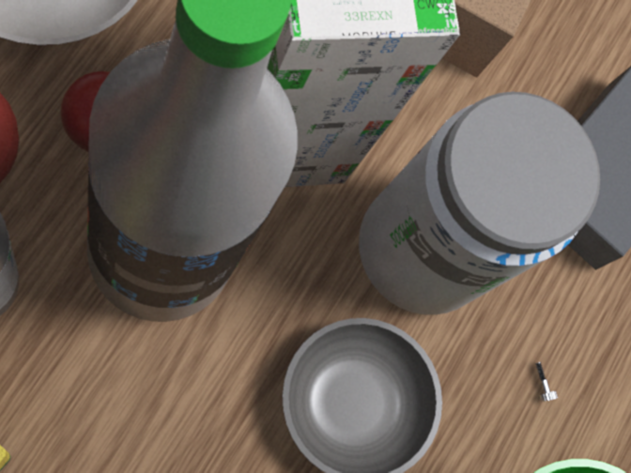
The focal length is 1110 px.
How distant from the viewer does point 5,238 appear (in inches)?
18.73

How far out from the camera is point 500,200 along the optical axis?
464mm

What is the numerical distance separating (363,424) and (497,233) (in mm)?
162

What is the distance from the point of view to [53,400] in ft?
1.817

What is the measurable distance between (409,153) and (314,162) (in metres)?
0.080

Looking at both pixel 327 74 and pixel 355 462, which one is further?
pixel 355 462

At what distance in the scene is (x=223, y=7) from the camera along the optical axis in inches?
11.62

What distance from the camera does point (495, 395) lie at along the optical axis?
600 mm

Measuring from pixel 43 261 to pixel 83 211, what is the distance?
3.3 cm

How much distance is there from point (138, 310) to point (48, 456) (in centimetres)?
8.4

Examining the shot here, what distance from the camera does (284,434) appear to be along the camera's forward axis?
0.572 metres

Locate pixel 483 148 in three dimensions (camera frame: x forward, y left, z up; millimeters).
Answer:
(469, -71, 37)

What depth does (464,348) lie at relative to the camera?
60.3 centimetres

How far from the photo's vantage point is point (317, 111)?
0.489 m

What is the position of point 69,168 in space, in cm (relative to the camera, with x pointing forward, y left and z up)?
(58.4, 12.9, 3.6)

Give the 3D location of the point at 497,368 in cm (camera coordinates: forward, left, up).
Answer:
(60.4, -9.9, -7.2)

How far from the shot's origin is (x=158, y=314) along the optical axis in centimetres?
55.4

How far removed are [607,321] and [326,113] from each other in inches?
9.08

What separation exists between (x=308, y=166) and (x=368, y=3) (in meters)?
0.163
